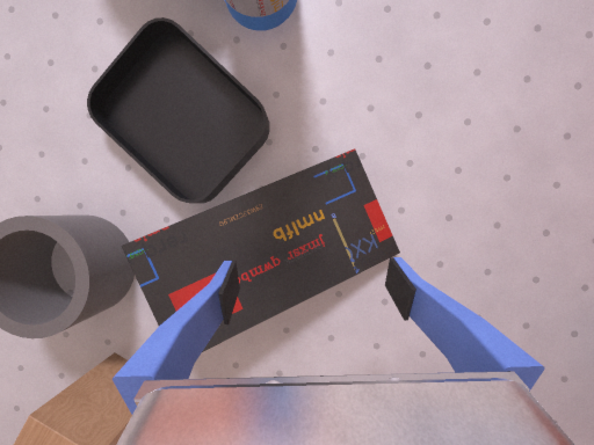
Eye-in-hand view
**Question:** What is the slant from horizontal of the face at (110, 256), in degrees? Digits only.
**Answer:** 90

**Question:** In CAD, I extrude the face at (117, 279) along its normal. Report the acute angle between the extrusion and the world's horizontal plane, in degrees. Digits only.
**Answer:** 0

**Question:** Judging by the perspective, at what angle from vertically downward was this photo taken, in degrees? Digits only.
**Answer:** 3

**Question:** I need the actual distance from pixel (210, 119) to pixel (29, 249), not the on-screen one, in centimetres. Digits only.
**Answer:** 20.3

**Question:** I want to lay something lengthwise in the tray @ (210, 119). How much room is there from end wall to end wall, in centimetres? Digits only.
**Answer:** 13.6

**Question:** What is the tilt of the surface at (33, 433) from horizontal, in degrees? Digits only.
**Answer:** 0

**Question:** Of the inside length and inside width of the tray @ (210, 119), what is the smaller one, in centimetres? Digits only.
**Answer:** 10.8

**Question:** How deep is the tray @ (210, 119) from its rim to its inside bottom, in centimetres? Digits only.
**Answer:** 1.5

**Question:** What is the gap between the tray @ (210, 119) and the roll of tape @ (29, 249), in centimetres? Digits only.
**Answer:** 6.7

